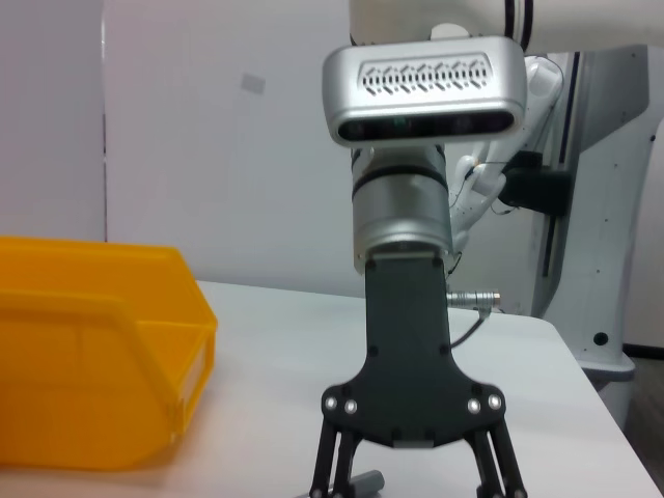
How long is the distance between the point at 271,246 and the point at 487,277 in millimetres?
1724

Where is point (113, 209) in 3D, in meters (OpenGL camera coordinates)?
(-0.293, 0.059, -0.880)

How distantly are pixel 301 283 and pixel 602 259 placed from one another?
125.9 centimetres

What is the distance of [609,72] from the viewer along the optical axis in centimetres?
175.5

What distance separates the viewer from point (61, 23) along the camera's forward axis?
74.2 cm

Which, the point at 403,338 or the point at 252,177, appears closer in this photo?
the point at 403,338

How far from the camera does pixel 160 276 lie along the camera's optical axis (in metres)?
0.498

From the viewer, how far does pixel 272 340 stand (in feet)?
2.143

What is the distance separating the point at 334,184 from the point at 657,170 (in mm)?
2043

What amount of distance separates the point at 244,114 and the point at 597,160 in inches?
50.47

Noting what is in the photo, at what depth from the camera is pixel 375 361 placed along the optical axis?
0.277 meters

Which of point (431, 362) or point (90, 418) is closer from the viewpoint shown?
point (431, 362)

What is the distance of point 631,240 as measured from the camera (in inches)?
71.45

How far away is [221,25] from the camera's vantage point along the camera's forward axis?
82.1cm

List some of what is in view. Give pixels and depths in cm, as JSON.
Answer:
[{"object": "yellow trash can", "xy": [93, 364], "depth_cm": 38.1}]

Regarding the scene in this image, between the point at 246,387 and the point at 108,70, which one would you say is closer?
the point at 246,387

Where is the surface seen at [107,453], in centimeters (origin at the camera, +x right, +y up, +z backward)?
(-13.7, -12.7, -40.1)

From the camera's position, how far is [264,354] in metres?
0.618
